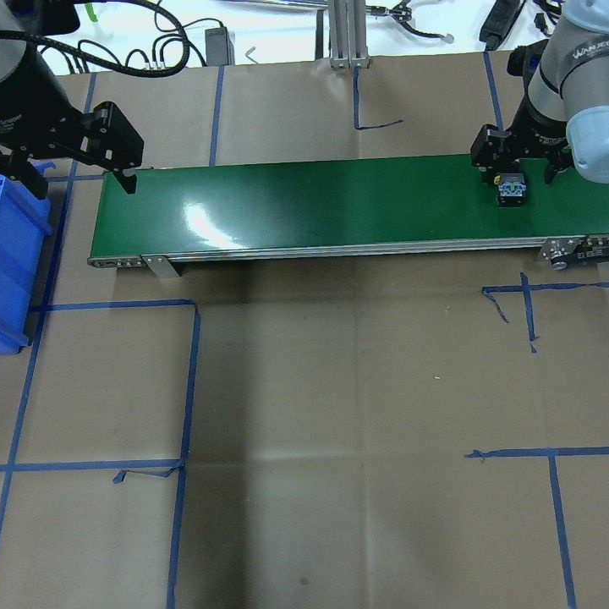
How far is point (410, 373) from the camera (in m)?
0.828
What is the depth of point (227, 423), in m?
0.813
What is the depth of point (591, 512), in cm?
74.3
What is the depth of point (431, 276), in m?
0.894
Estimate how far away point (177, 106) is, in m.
1.054
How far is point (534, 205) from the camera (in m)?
0.857
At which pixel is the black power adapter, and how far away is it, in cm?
(220, 48), 120.8 cm
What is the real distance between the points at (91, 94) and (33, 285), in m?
0.399
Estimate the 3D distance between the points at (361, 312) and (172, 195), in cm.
33.8
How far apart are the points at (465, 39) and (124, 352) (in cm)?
89.0
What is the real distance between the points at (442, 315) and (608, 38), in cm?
42.5
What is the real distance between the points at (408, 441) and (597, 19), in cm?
53.3
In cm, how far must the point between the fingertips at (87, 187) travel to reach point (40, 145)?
8.1
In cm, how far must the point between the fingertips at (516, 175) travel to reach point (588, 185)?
11.2
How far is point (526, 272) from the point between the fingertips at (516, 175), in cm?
14.5
